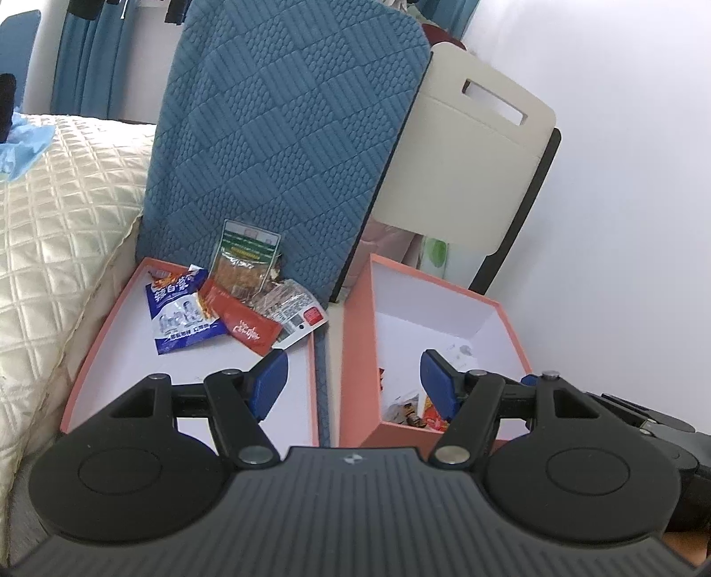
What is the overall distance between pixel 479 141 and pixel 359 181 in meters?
0.236

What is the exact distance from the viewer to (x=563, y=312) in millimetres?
647

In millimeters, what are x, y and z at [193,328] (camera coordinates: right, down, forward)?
(-249, 69, 454)

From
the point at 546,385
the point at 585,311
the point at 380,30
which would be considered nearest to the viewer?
the point at 546,385

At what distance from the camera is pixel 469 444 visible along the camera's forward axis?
63mm

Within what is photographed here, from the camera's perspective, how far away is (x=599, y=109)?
601 mm

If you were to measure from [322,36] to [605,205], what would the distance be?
0.657 metres

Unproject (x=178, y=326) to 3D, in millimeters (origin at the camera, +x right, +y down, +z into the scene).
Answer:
(-272, 65, 446)

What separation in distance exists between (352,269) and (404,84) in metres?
0.342

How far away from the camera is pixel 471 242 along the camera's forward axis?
25.49 inches

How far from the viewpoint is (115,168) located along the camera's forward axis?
0.439 metres

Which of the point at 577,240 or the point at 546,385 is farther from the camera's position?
the point at 577,240

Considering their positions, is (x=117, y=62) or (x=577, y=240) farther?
(x=117, y=62)

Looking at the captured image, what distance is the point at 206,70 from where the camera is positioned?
34.9cm

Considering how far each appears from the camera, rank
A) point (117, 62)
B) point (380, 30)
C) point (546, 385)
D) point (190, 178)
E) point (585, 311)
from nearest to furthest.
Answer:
1. point (546, 385)
2. point (380, 30)
3. point (190, 178)
4. point (585, 311)
5. point (117, 62)

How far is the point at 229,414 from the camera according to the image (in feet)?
0.242

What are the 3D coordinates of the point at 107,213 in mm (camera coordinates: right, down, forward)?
(-373, -102, 380)

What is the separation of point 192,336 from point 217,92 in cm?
35.3

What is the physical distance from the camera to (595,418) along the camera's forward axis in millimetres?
66

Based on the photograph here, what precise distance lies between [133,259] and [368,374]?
42.5 centimetres

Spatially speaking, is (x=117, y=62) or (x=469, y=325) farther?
(x=117, y=62)

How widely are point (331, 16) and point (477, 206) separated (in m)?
0.422

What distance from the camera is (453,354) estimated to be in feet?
2.213
